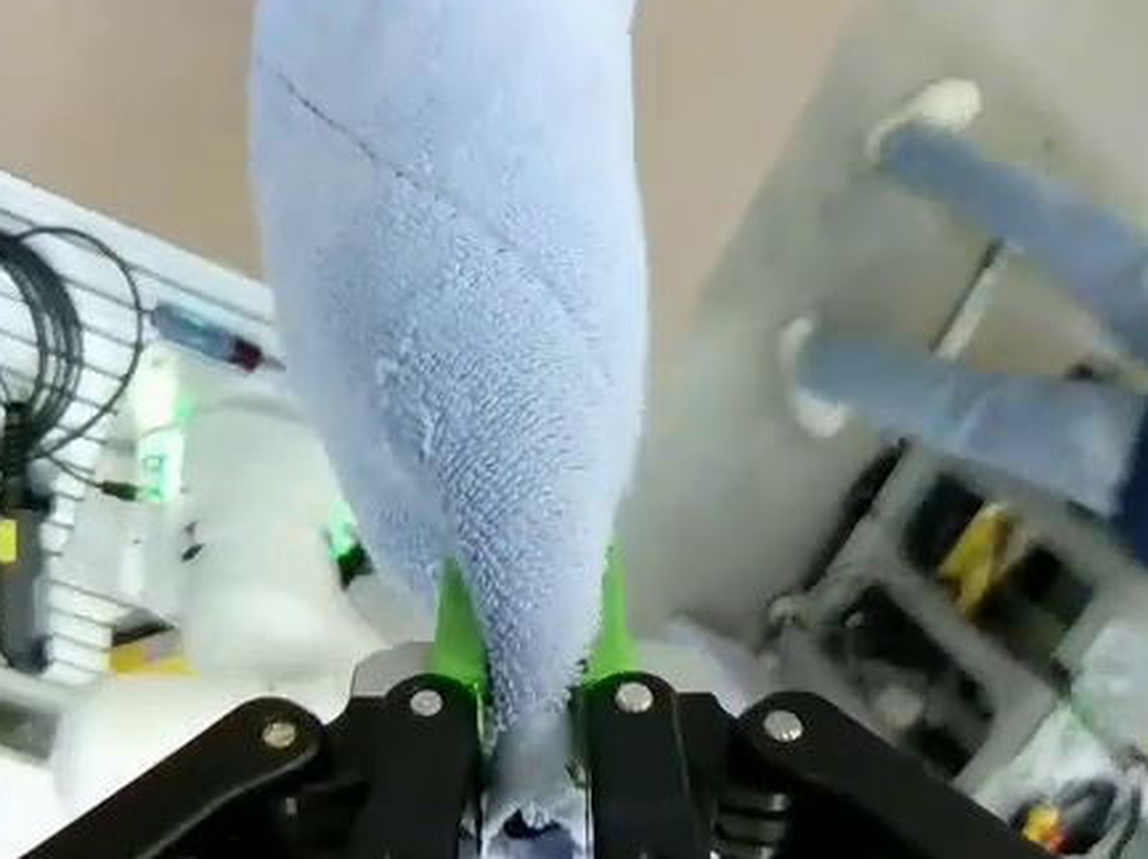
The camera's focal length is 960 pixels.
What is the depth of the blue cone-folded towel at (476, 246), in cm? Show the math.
Actual size ≈ 6.6 cm
Edges: (267, 248), (643, 245)
Size in the image = √((643 − 267)² + (248 − 245)²) = 376 px
Distance = focal length × actual size / size in the image = 960 × 6.6 / 376 = 16.9 cm
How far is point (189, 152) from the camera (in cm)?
53.4
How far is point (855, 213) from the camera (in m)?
1.859
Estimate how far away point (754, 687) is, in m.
1.970
